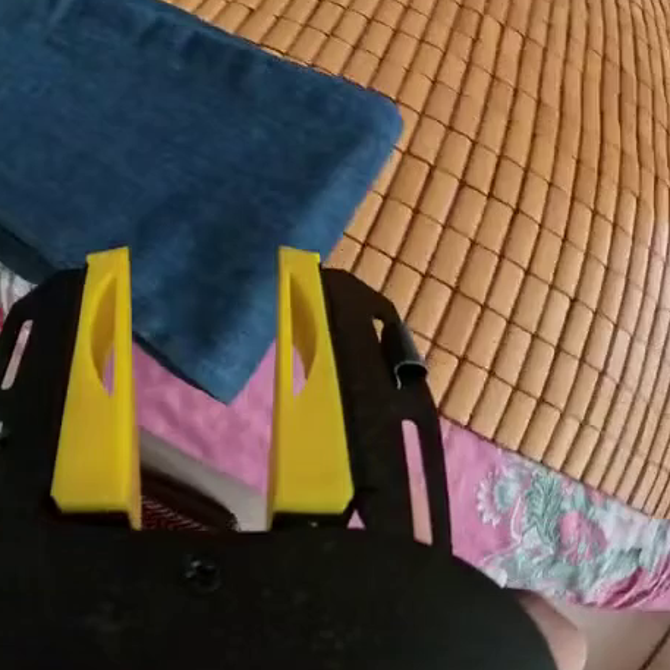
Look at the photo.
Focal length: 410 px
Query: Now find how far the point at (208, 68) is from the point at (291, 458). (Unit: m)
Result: Close to 0.291 m.
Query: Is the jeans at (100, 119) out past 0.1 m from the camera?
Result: yes
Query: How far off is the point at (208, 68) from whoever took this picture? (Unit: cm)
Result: I'd say 24.9 cm.
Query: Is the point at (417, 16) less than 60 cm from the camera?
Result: yes
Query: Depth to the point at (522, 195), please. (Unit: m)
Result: Roughly 0.301 m from the viewpoint.
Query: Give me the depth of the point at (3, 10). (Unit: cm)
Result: About 21.0 cm.
